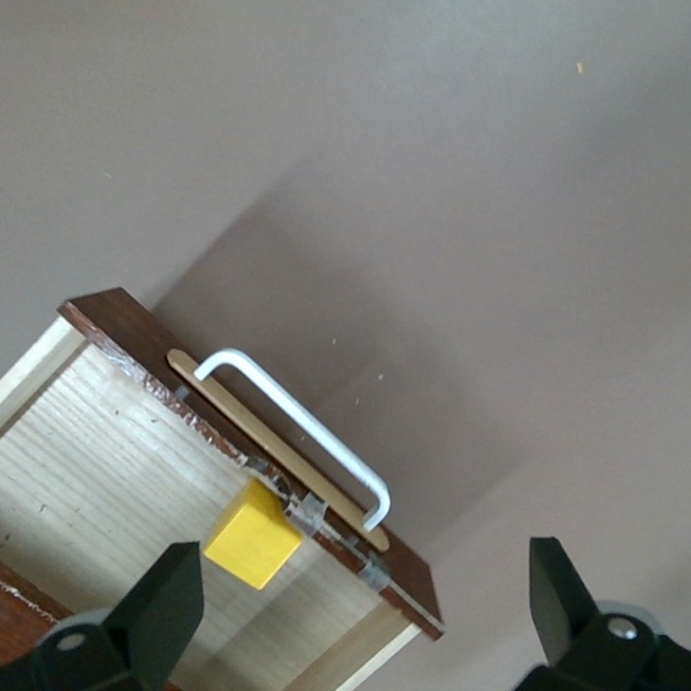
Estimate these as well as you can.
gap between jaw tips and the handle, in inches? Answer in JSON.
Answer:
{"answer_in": 8.8}
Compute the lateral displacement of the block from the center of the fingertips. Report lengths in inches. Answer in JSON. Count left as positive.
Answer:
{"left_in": 3.5}
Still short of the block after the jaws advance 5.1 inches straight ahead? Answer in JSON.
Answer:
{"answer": true}
